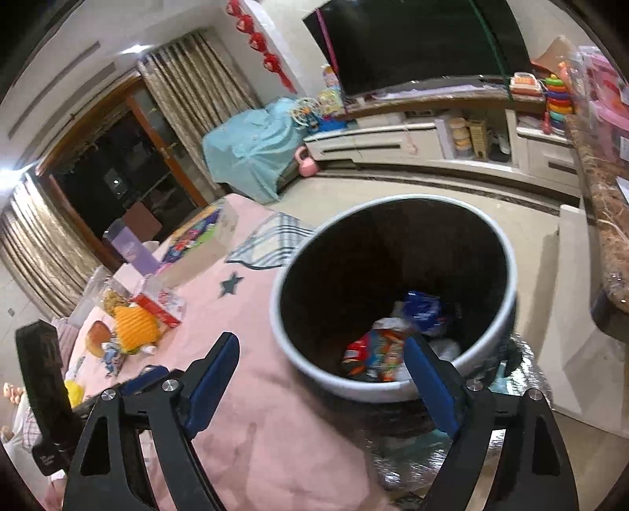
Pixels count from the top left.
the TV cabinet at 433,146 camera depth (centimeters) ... 101
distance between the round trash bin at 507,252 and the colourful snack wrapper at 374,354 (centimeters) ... 17
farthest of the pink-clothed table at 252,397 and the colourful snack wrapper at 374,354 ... colourful snack wrapper
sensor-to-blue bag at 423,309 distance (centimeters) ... 23
